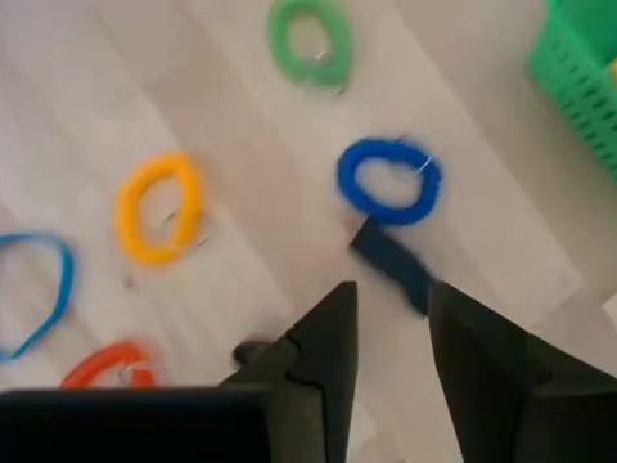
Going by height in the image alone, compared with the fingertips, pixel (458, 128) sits higher.
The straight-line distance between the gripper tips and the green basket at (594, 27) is 22.9 cm.
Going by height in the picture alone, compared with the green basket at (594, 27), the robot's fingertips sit lower.
